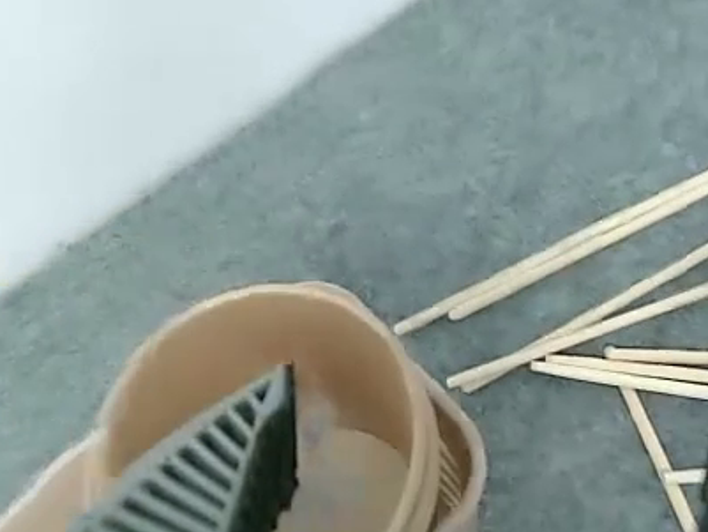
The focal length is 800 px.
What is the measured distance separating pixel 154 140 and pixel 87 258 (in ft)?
0.251

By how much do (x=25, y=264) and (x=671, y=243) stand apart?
13.21 inches

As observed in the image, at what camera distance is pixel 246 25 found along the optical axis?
0.434 m

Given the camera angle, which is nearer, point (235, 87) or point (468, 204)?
point (468, 204)

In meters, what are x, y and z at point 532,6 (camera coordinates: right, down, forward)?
(0.088, -0.128, 0.394)

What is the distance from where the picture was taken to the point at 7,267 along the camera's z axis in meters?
0.445

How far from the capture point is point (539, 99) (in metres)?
0.373

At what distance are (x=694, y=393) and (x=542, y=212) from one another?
0.313 feet

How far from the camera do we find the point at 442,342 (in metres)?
0.335

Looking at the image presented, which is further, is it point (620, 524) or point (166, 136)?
point (166, 136)

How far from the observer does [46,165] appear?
41.7 centimetres

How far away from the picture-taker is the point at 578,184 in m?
0.356

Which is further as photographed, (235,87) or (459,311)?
(235,87)

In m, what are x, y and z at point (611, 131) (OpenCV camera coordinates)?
(0.117, -0.061, 0.363)

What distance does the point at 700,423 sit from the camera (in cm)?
31.7

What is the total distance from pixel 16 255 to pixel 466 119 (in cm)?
25.6

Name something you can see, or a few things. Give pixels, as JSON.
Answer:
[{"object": "plain white wall", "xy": [76, 4]}]

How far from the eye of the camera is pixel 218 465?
0.100 m
